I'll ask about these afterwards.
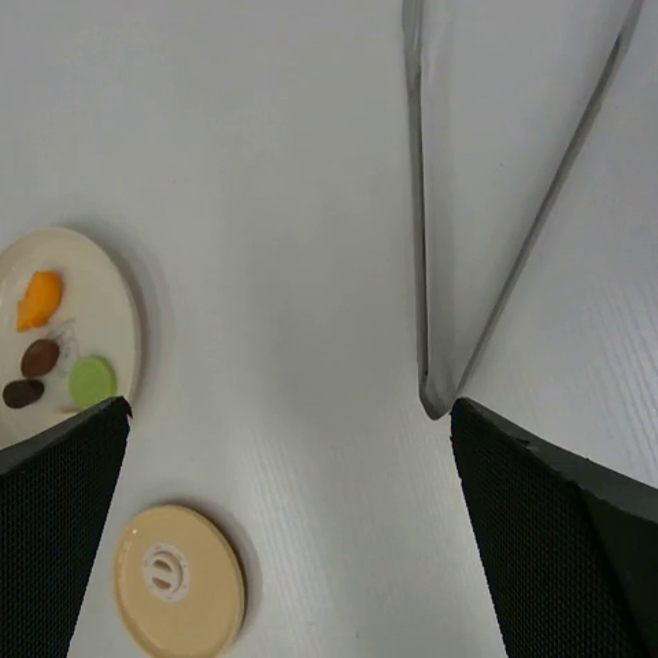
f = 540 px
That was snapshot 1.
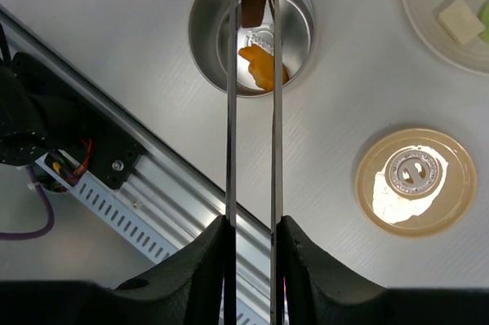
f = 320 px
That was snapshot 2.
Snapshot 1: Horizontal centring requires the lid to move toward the right.
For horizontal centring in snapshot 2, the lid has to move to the left.
